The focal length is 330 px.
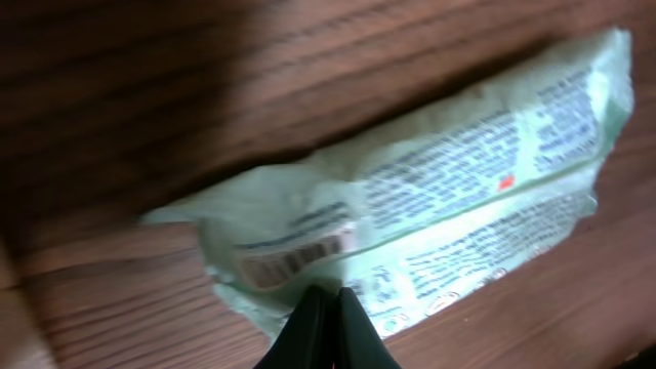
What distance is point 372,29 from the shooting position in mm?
79

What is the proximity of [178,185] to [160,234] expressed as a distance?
1.5 cm

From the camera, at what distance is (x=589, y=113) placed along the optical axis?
0.087 m

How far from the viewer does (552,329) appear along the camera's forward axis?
0.775 feet

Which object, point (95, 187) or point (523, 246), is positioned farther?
point (523, 246)

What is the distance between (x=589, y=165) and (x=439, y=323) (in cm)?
10.5

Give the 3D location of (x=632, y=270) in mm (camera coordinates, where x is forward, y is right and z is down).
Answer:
(235, 217, 60)

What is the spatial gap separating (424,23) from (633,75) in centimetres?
10.1

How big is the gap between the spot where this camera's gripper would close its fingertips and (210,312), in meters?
0.038

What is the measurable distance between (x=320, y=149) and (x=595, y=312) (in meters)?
0.282

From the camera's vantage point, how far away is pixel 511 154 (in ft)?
0.277

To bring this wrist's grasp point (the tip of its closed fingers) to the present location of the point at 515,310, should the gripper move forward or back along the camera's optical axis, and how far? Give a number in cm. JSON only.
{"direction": "forward", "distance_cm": 9.9}

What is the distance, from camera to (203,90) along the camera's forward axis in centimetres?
7.2

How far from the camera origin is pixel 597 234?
0.184 meters

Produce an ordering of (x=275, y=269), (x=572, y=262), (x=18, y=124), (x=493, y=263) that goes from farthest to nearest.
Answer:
(x=572, y=262) → (x=493, y=263) → (x=275, y=269) → (x=18, y=124)

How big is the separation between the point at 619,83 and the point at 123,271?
0.463 feet

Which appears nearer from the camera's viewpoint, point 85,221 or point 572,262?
point 85,221

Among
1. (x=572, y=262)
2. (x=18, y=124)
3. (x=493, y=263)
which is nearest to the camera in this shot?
(x=18, y=124)

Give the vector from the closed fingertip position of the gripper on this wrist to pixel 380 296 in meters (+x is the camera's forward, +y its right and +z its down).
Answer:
(0.004, 0.016, -0.001)

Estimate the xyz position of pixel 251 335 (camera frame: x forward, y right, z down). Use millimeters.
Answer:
(118, -28, 53)

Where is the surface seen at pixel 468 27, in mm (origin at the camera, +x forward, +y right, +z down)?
(88, 37, -42)

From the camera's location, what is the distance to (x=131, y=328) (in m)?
0.097

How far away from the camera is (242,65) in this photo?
72mm

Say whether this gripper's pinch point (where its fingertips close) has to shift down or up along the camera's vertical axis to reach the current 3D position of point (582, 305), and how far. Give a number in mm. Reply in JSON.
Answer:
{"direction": "down", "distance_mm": 52}

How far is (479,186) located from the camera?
87 millimetres

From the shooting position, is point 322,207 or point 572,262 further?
point 572,262

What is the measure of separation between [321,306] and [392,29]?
6.9 centimetres
